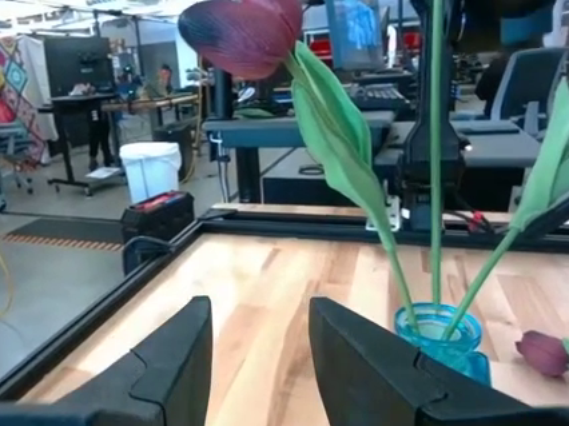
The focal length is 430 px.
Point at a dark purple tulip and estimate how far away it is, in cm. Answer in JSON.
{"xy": [541, 349], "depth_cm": 37.9}
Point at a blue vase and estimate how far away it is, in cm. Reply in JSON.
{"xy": [454, 353], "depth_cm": 23.0}
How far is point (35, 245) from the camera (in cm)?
318.0
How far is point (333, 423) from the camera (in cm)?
9.0
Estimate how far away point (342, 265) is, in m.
0.620
